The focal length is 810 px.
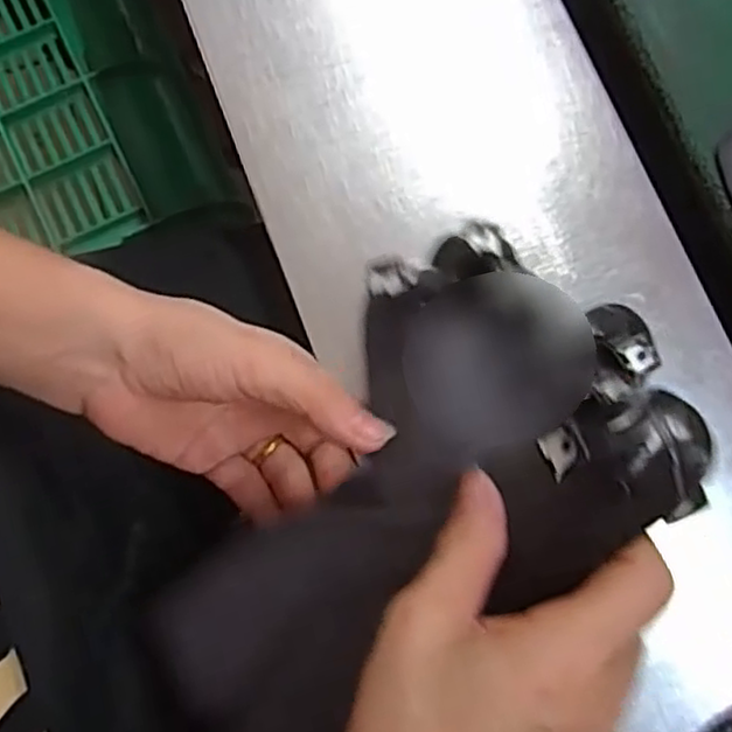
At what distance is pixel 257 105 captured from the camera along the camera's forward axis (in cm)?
42.7

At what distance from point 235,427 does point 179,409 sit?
0.037 meters

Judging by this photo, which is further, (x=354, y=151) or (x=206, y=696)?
(x=354, y=151)

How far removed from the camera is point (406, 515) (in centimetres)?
32.8

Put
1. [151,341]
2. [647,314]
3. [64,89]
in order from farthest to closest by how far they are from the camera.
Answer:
[64,89], [647,314], [151,341]

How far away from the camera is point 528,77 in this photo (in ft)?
1.374

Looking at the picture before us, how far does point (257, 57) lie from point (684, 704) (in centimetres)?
38.5

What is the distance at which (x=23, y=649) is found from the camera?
0.862 ft

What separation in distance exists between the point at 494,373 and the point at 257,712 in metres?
0.164

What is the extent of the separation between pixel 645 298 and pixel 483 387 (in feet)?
0.366

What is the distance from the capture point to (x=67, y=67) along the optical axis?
2.290 feet

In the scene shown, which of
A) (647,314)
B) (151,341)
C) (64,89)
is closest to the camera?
(151,341)

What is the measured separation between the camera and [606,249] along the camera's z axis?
0.403 meters

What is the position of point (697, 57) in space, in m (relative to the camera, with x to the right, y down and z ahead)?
(0.194, -0.181, 0.446)

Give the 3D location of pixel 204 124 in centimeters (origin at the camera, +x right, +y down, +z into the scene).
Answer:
(-13.3, -20.5, 67.1)

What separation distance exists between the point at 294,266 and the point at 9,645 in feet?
0.730

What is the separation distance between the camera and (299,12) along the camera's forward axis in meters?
0.434

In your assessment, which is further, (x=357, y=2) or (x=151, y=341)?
(x=357, y=2)

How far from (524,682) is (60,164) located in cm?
57.1

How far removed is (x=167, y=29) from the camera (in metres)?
0.684

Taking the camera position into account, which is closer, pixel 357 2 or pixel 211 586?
pixel 211 586

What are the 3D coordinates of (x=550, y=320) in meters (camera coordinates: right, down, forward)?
(0.078, -0.020, 0.331)

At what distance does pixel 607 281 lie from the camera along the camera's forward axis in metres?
0.398
